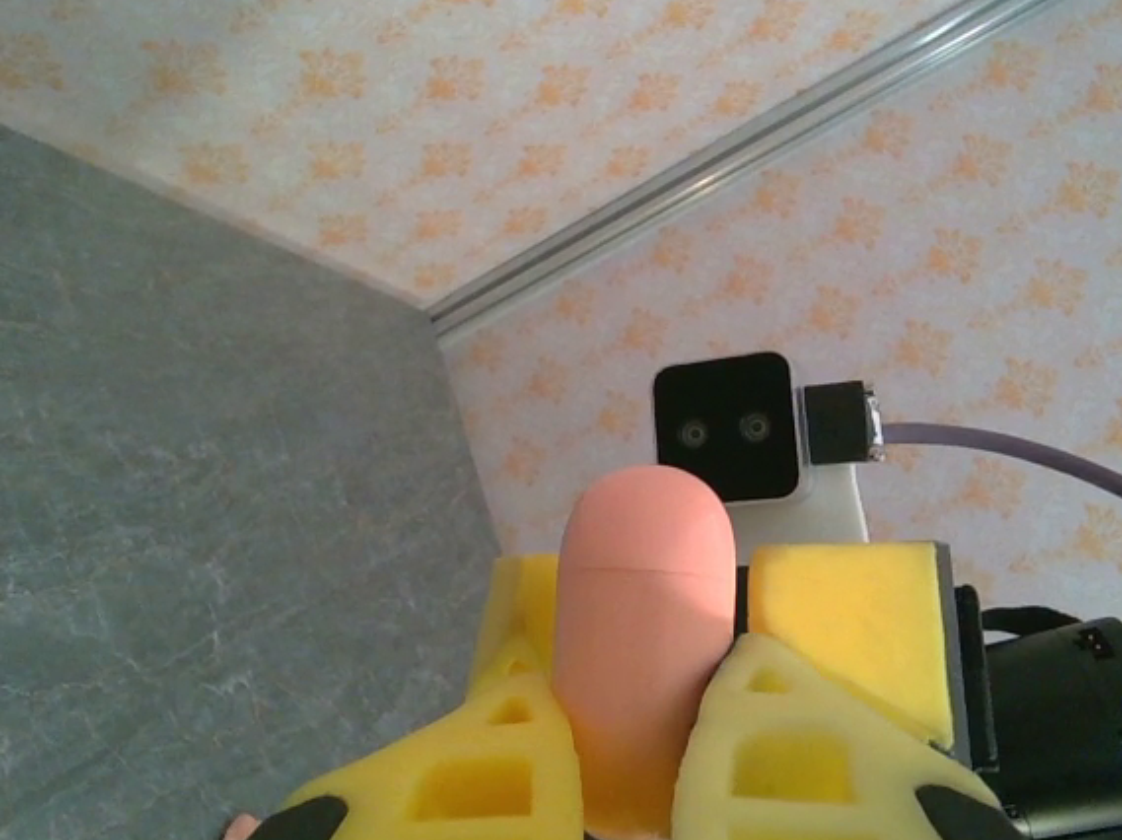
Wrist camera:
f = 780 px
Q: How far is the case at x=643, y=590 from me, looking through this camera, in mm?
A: 84 mm
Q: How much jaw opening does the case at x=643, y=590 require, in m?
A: 0.018 m
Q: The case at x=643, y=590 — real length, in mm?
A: 40 mm
